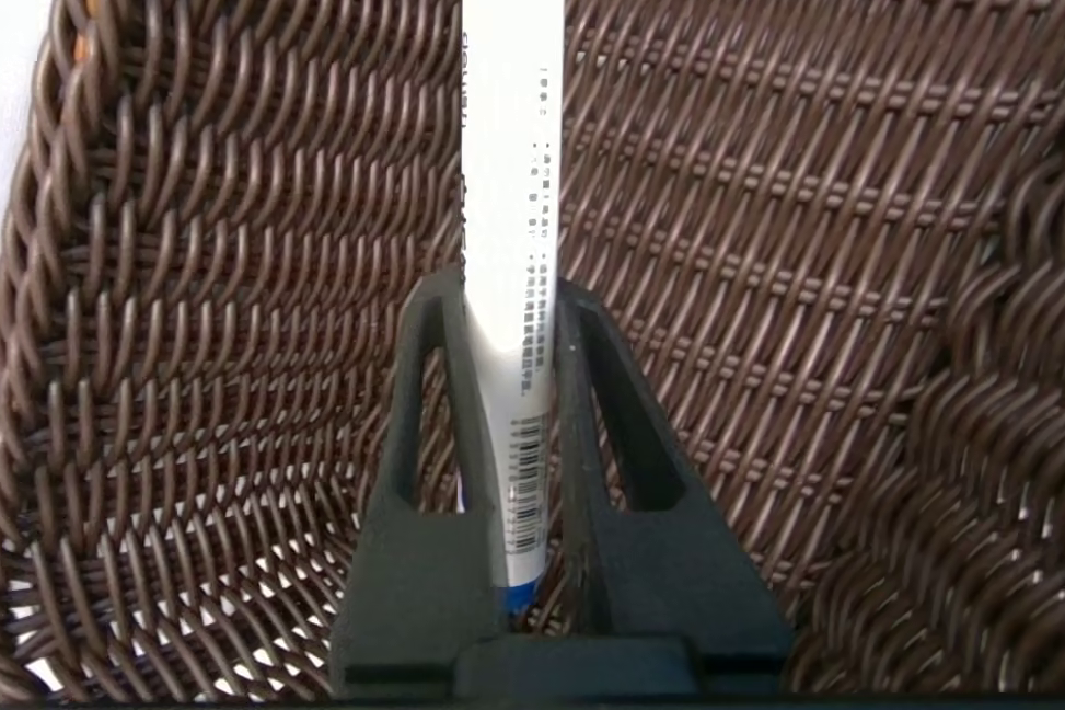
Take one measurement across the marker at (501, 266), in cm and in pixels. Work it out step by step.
True size ≈ 1.5 cm
Opposite edges: (463, 266), (556, 267)
Size in pixels = √((556 − 463)² + (267 − 266)²) = 93 px
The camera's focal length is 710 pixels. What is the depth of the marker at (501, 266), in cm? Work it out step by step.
Depth = focal length × true size ÷ size in pixels = 710 × 1.5 ÷ 93 = 11.5 cm
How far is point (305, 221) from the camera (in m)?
0.17
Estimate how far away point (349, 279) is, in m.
0.19
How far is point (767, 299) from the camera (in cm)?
15.7
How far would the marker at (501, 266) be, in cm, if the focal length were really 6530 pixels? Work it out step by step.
Depth = focal length × true size ÷ size in pixels = 6530 × 1.5 ÷ 93 = 105.3 cm
